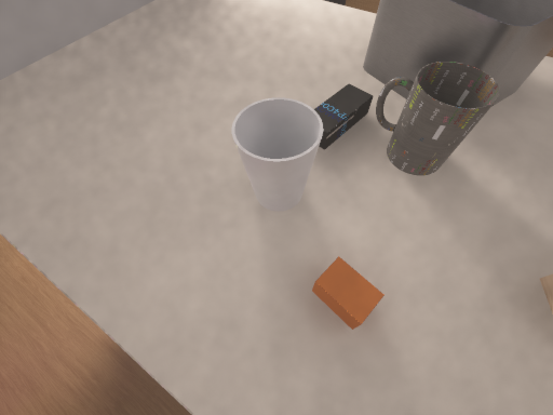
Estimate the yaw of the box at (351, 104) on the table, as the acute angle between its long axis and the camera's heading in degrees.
47
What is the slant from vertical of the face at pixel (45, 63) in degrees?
89
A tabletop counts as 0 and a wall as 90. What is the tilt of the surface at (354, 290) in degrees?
0
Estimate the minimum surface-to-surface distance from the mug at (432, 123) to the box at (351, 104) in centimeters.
2.7
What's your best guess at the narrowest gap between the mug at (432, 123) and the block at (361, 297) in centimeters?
17.5
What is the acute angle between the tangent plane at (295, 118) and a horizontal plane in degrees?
83
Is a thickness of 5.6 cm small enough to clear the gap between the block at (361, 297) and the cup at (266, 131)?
yes
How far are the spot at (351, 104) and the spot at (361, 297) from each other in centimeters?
28.0
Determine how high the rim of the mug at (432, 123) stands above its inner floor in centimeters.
10.7
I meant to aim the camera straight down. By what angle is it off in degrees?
31
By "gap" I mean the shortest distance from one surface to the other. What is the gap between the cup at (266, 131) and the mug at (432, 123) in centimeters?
11.8
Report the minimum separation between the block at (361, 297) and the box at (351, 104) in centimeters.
17.8
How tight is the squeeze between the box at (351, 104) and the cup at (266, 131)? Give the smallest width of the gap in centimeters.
6.3
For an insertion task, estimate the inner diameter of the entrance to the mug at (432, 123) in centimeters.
8.2
